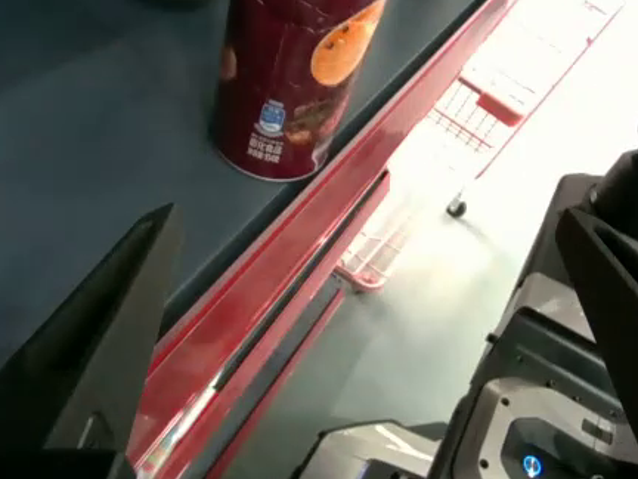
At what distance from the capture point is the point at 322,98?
0.713 feet

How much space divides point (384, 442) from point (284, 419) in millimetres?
227

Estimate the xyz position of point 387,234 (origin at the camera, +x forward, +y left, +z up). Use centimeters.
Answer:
(149.4, -21.6, 1.4)

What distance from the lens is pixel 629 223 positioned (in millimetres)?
537

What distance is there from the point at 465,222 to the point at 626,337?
162.4 cm

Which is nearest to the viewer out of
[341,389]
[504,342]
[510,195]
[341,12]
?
[341,12]

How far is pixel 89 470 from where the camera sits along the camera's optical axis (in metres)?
0.061

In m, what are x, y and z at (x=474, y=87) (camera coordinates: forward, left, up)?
(0.775, -0.254, 0.246)

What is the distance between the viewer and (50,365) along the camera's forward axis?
7.8cm

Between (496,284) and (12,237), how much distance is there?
1.520 m

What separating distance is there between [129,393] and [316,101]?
15.9cm

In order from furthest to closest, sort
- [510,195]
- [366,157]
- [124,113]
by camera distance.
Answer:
[510,195] > [366,157] > [124,113]

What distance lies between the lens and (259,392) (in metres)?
1.014

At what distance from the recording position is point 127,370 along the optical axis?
0.298 feet

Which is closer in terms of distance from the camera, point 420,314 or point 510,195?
point 420,314

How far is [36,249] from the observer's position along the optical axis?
0.622 ft

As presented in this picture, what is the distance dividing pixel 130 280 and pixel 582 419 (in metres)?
0.447

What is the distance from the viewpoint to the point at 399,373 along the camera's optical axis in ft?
4.003

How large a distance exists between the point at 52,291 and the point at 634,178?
1.859ft

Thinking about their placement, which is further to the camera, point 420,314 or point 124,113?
point 420,314

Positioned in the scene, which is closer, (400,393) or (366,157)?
(366,157)

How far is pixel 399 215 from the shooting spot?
5.104 ft

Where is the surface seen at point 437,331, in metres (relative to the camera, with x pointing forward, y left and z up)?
(1.347, -0.338, -0.262)
